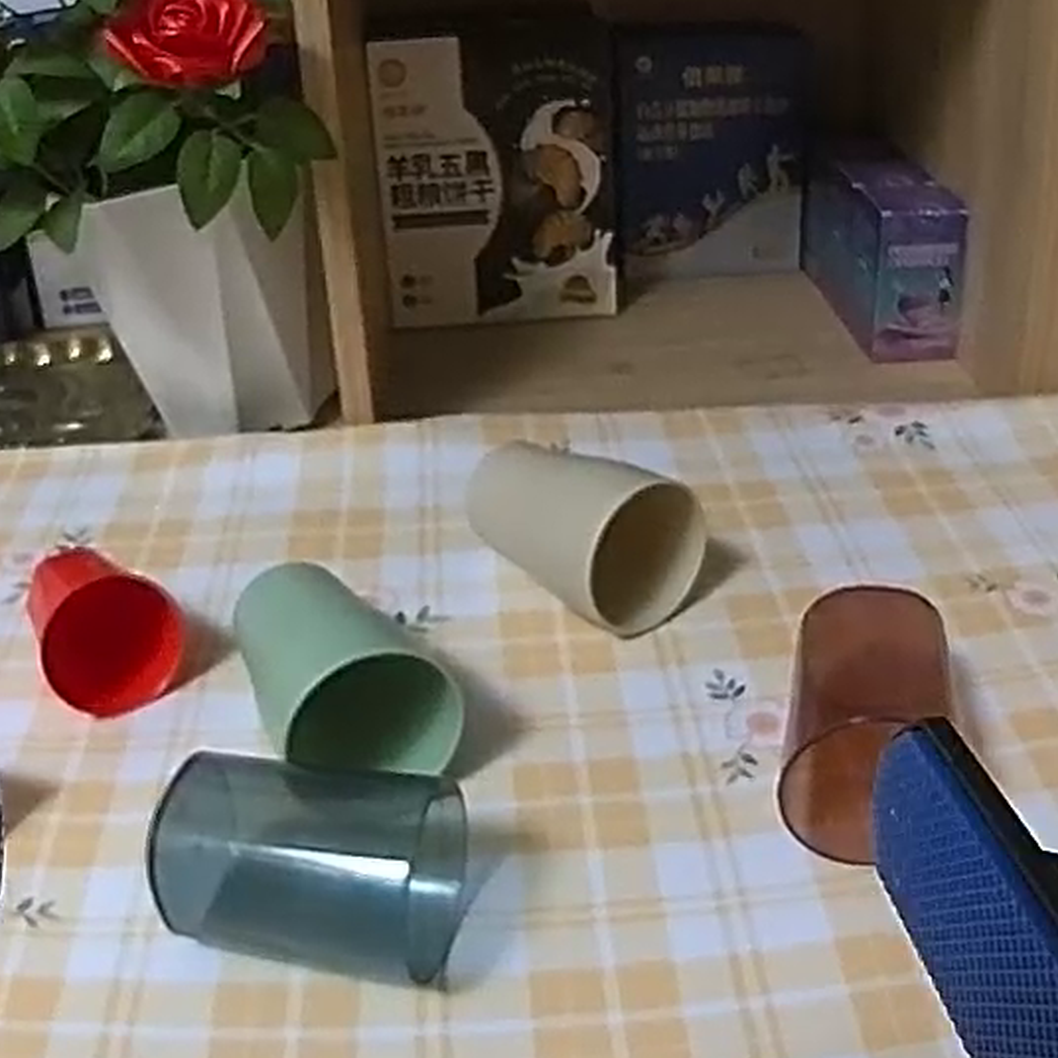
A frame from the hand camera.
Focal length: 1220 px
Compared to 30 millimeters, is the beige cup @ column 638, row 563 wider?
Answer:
Yes.
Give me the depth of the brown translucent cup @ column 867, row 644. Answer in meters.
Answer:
0.405 meters.
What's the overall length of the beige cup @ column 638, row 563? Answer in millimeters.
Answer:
114 millimeters.
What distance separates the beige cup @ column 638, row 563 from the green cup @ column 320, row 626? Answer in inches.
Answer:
6.7 inches.
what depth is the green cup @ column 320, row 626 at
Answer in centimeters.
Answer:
44.4 centimeters.
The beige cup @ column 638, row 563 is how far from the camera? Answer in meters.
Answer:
0.547 meters.
